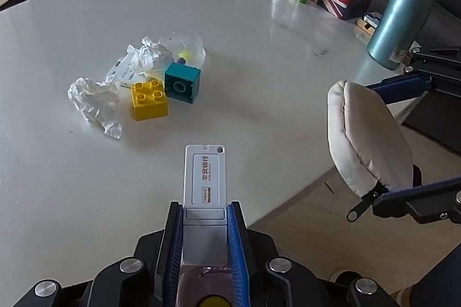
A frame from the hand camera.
Question: In standard pixel coordinates, does the teal toy brick near (182, 78) have a larger x-coordinate than the tissue near (95, 99)?
Answer: yes

Question: Which of the tissue near (95, 99) or the teal toy brick near (182, 78) would come nearer the other if slid leftward in the camera's view?
Answer: the teal toy brick

